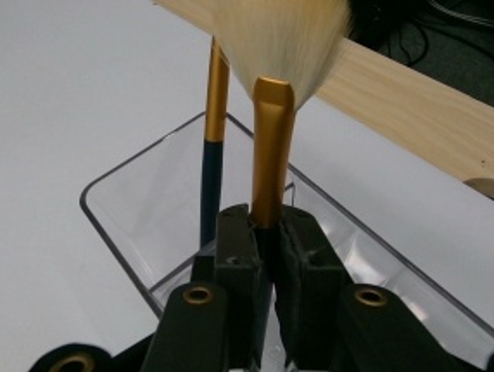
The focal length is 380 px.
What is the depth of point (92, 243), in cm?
23.3
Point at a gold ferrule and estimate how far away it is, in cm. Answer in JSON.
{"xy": [273, 90], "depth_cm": 8.3}
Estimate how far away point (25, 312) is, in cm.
21.3
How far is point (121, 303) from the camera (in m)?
0.209
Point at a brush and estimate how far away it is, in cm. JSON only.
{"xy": [218, 83], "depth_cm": 11.8}
